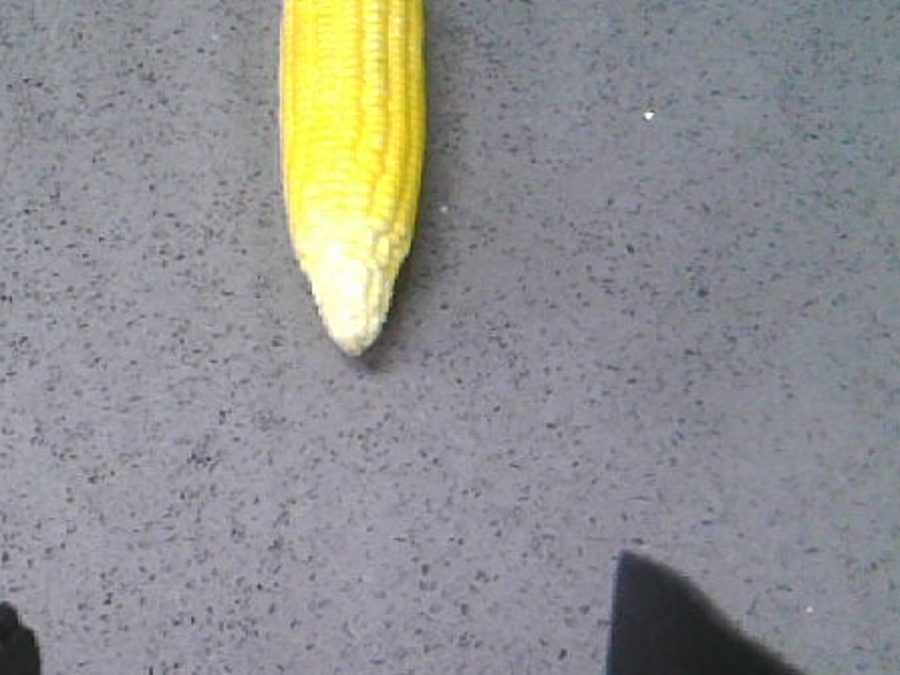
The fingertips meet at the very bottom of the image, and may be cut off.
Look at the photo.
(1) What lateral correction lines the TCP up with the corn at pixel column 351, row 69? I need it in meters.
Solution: right 0.008 m
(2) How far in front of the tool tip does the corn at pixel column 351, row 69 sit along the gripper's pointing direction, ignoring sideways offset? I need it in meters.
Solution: 0.231 m
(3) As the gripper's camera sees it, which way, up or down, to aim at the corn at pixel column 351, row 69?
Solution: up
